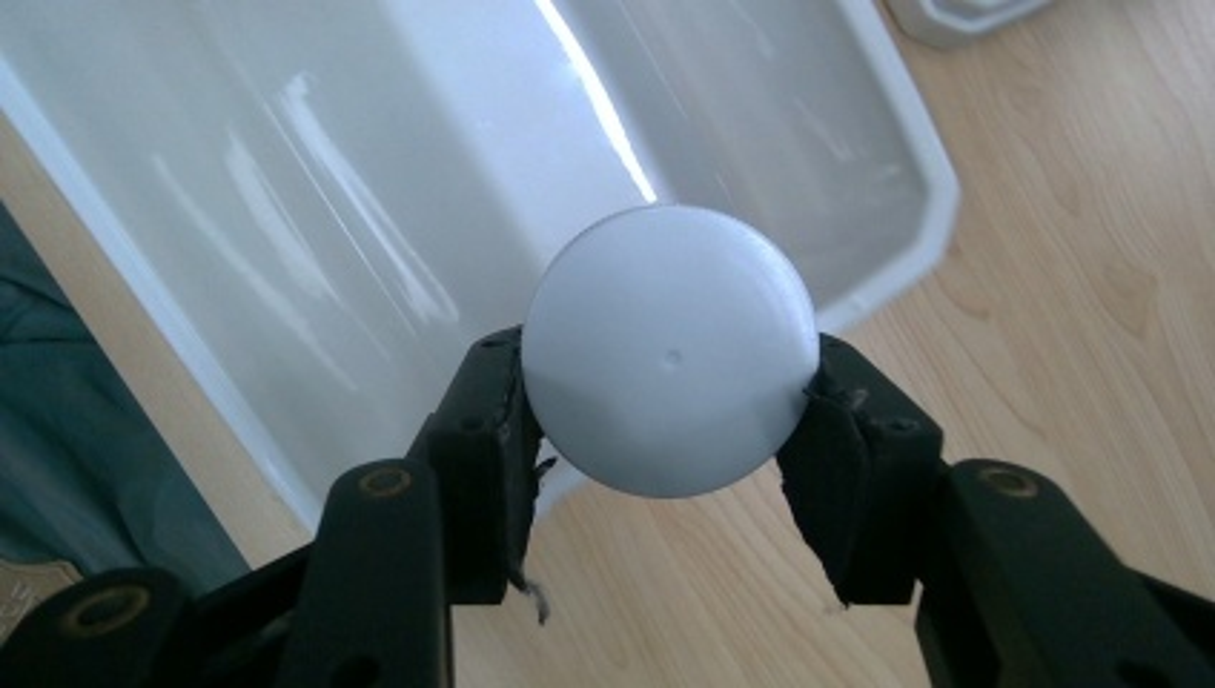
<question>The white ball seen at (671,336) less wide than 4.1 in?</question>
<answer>Yes.</answer>
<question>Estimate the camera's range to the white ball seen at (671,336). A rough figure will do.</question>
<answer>3 in or so.</answer>
